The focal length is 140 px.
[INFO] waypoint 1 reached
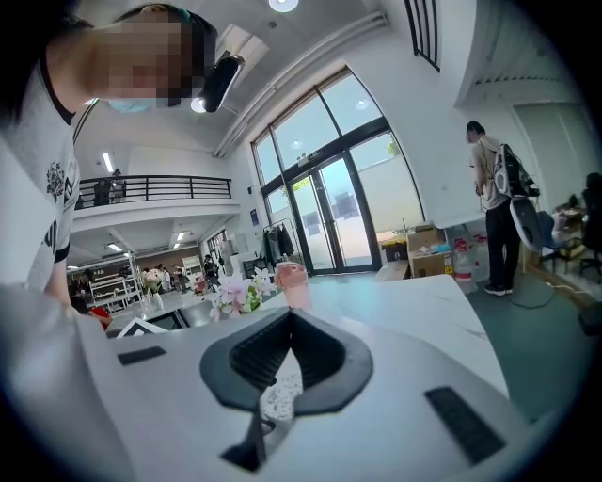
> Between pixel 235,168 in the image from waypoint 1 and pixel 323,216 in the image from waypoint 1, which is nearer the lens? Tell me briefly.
It looks like pixel 323,216 in the image from waypoint 1 is nearer.
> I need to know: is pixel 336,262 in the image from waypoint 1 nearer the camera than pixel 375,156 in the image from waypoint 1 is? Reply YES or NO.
NO
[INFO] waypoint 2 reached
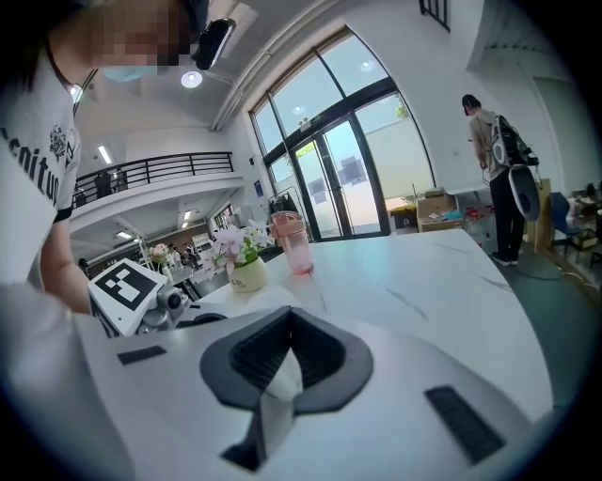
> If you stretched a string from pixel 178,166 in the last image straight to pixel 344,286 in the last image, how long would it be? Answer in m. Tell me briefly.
Straight line: 4.65 metres.
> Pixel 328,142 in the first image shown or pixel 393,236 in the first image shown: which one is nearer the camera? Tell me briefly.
Pixel 393,236 in the first image shown is nearer the lens.
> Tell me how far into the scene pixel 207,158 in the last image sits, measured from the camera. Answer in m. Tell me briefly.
3.51 metres, roughly.
